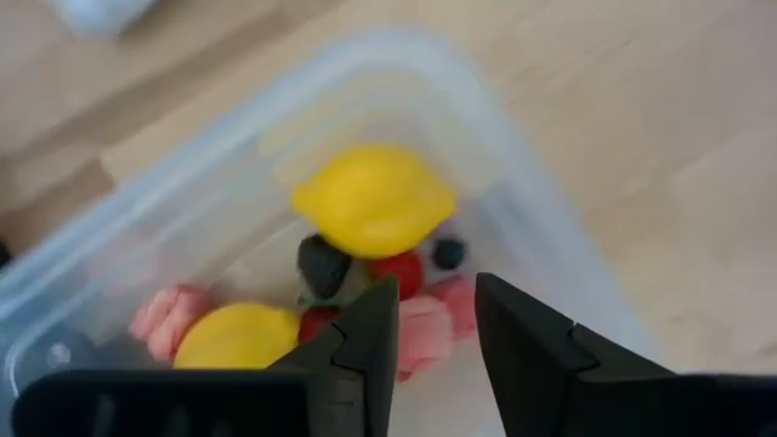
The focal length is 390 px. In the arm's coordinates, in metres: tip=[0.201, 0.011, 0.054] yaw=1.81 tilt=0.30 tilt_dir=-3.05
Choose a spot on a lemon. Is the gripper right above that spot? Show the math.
Lemon: at (373, 199)
Where the gripper would land: (411, 262)
Offset right in the picture ≈ -0.014 m
Offset up in the picture ≈ 0.025 m
Picture right, in the arm's axes = (cos(yaw), sin(yaw)) = (cos(1.81), sin(1.81)) = (-0.237, 0.972)
Picture up, in the arm's axes = (-sin(yaw), cos(yaw)) = (-0.972, -0.237)
Move = offset right · picture right + offset up · picture up = -0.014 · (-0.237, 0.972) + 0.025 · (-0.972, -0.237) = (-0.021, -0.020) m
Goal = tip + move = (0.201, 0.011) + (-0.021, -0.020) = (0.180, -0.009) m
Distance to move = √((-0.021)² + (-0.020)²) = 0.029 m
Lined up (within 0.02 m)? 0.029 ≥ 0.02, so no
